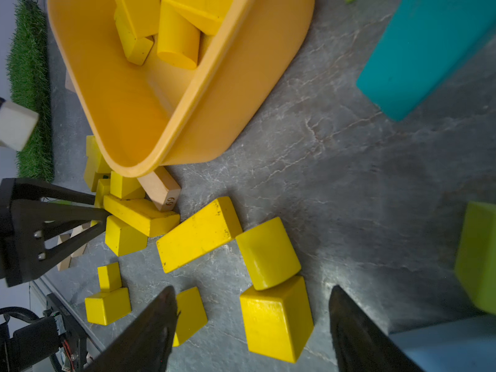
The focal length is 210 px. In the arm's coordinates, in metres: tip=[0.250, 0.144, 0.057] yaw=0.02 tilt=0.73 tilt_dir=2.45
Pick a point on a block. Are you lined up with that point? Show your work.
Block: at (276, 310)
Going straight down, the gripper lands at: (271, 282)
Offset right in the image ~ 0.004 m
Offset up in the image ~ -0.012 m
Image right, in the arm's axes = (cos(yaw), sin(yaw)) = (cos(0.02), sin(0.02)) = (1.000, 0.020)
Image up, in the arm's axes = (-sin(yaw), cos(yaw)) = (-0.020, 1.000)
Move = offset right * image right + offset up * image up = 0.004 * (1.000, 0.020) + (-0.012) * (-0.020, 1.000) = (0.004, -0.012) m
Goal = tip + move = (0.250, 0.144) + (0.004, -0.012) = (0.254, 0.132) m
Length of the move = sqrt(0.004**2 + (-0.012)**2) = 0.013 m
Lined up (within 0.02 m)? 0.013 < 0.02, so yes
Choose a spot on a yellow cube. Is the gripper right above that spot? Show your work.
Yellow cube: at (266, 248)
Going straight down, the gripper lands at: (271, 282)
Offset right in the image ~ -0.006 m
Offset up in the image ~ 0.015 m
Image right, in the arm's axes = (cos(yaw), sin(yaw)) = (cos(0.02), sin(0.02)) = (1.000, 0.020)
Image up, in the arm's axes = (-sin(yaw), cos(yaw)) = (-0.020, 1.000)
Move = offset right * image right + offset up * image up = -0.006 * (1.000, 0.020) + 0.015 * (-0.020, 1.000) = (-0.006, 0.015) m
Goal = tip + move = (0.250, 0.144) + (-0.006, 0.015) = (0.244, 0.159) m
Length of the move = sqrt((-0.006)**2 + 0.015**2) = 0.016 m
Lined up (within 0.02 m)? 0.016 < 0.02, so yes
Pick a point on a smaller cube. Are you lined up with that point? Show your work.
Smaller cube: at (192, 319)
Going straight down, the gripper lands at: (271, 282)
Offset right in the image ~ -0.082 m
Offset up in the image ~ -0.057 m
Image right, in the arm's axes = (cos(yaw), sin(yaw)) = (cos(0.02), sin(0.02)) = (1.000, 0.020)
Image up, in the arm's axes = (-sin(yaw), cos(yaw)) = (-0.020, 1.000)
Move = offset right * image right + offset up * image up = -0.082 * (1.000, 0.020) + (-0.057) * (-0.020, 1.000) = (-0.081, -0.059) m
Goal = tip + move = (0.250, 0.144) + (-0.081, -0.059) = (0.169, 0.085) m
Length of the move = sqrt((-0.081)**2 + (-0.059)**2) = 0.100 m
Lined up (within 0.02 m)? 0.100 >= 0.02, so no
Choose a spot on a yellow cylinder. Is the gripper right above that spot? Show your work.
Yellow cylinder: at (177, 50)
Going straight down, the gripper lands at: (271, 282)
Offset right in the image ~ -0.079 m
Offset up in the image ~ 0.138 m
Image right, in the arm's axes = (cos(yaw), sin(yaw)) = (cos(0.02), sin(0.02)) = (1.000, 0.020)
Image up, in the arm's axes = (-sin(yaw), cos(yaw)) = (-0.020, 1.000)
Move = offset right * image right + offset up * image up = -0.079 * (1.000, 0.020) + 0.138 * (-0.020, 1.000) = (-0.082, 0.136) m
Goal = tip + move = (0.250, 0.144) + (-0.082, 0.136) = (0.168, 0.280) m
Length of the move = sqrt((-0.082)**2 + 0.136**2) = 0.159 m
Lined up (within 0.02 m)? 0.159 >= 0.02, so no
